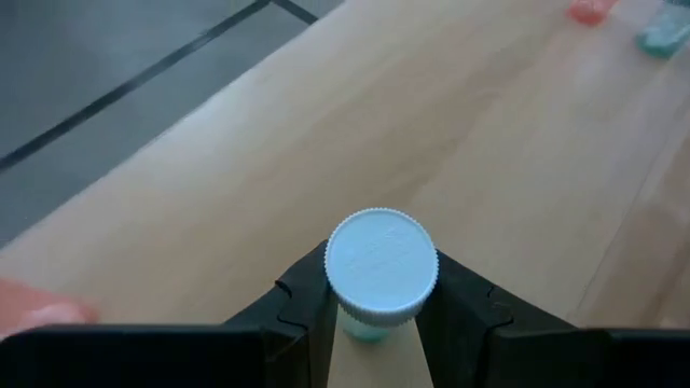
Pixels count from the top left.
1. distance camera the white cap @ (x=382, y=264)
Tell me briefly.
Roughly 80 millimeters.
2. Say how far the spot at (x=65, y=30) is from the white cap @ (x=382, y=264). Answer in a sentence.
That's roughly 2272 millimeters.
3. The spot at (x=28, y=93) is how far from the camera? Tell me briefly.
Close to 1476 millimeters.
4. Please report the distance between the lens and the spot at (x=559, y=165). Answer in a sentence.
The depth is 331 millimeters.
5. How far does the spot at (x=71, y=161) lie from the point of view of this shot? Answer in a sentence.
I'd estimate 1301 millimeters.
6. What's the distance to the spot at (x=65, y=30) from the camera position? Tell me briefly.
1683 millimeters.
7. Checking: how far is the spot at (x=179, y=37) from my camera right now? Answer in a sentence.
It's roughly 1635 millimeters from the lens.
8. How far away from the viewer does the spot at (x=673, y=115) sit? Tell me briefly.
Depth: 354 millimeters.
